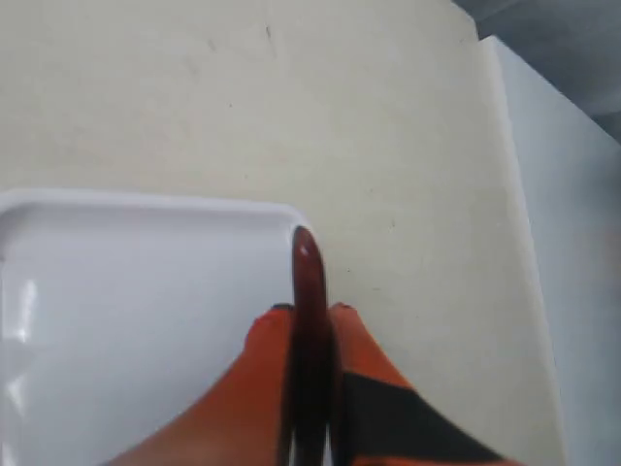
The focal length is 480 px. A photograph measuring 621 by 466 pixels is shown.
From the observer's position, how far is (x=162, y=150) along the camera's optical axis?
0.242 meters

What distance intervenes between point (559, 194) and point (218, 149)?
663mm

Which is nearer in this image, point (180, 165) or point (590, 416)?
point (180, 165)

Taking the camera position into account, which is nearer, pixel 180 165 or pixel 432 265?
pixel 180 165

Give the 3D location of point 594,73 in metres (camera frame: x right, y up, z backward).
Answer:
(0.650, 0.314, -1.098)

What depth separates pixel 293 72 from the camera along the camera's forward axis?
33.3 centimetres

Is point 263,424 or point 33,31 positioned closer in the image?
point 263,424

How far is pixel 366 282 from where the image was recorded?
0.347m

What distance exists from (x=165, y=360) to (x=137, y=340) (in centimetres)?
1.7

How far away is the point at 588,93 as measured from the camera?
3.895ft

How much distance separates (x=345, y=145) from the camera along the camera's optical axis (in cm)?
36.2

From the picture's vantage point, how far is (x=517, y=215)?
0.630 m

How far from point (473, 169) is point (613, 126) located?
103.7 centimetres

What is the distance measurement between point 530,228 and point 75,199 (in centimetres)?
58.4

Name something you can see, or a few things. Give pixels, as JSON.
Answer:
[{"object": "spoon", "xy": [309, 282]}]

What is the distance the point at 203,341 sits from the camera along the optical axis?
0.237 metres

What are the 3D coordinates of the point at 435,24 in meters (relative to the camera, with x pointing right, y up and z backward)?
(0.144, 0.212, -0.546)

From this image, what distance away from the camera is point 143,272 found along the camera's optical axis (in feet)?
0.732
